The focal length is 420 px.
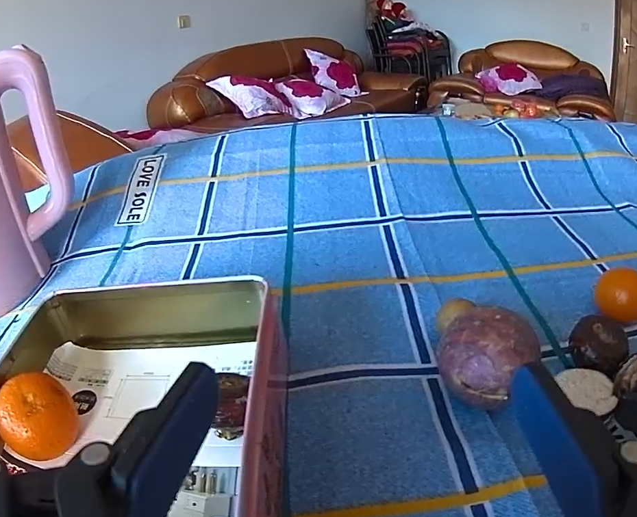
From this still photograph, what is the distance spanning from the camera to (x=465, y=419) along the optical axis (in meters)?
0.178

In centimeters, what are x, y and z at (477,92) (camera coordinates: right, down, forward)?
(122.3, -130.9, 292.8)

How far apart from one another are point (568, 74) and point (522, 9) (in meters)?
0.942

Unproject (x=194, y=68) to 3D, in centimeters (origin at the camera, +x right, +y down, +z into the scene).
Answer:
(-80.9, -119.5, 238.6)

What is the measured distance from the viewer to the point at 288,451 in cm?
17.6

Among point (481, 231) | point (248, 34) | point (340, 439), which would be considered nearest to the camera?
point (340, 439)

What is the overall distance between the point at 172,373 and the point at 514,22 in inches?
169.98

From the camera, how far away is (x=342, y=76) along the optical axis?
292.7 centimetres

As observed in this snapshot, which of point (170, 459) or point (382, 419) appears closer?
point (170, 459)

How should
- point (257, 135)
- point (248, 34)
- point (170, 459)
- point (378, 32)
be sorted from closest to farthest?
point (170, 459), point (257, 135), point (248, 34), point (378, 32)

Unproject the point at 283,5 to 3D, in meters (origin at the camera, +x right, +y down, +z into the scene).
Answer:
(-0.338, -2.064, 2.984)

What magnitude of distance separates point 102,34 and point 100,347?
2.415 meters

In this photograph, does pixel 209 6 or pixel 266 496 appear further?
pixel 209 6

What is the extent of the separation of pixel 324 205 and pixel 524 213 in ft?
0.582

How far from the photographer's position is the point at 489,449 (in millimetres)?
160

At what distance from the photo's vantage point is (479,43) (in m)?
3.553

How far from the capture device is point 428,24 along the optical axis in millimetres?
3735

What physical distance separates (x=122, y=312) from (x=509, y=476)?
22.2cm

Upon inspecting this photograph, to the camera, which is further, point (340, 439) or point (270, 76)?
point (270, 76)

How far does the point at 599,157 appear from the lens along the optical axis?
1.224ft

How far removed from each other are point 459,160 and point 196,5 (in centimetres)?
272.6

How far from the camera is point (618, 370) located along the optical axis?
17.1 centimetres

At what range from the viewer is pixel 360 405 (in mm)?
194
